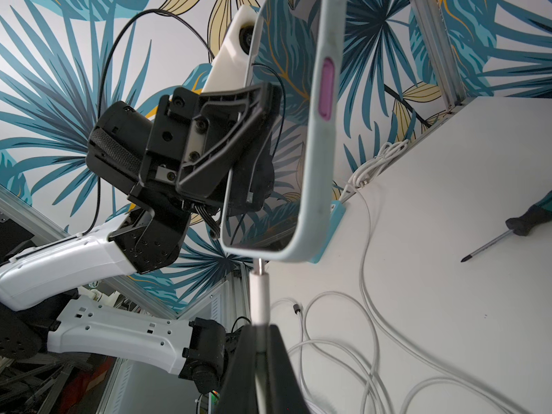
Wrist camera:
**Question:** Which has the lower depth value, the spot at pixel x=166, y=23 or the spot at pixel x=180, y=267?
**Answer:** It looks like the spot at pixel x=166, y=23 is nearer.

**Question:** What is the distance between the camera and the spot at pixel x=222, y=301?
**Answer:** Somewhere near 66.3 cm.

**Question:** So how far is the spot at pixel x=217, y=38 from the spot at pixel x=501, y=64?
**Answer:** Around 59.6 cm, point to point.

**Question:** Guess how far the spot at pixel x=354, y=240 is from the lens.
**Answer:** Its depth is about 52.3 cm.

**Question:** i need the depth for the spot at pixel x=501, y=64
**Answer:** Estimated at 51.3 cm.

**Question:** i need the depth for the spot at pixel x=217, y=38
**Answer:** Close to 48.3 cm.

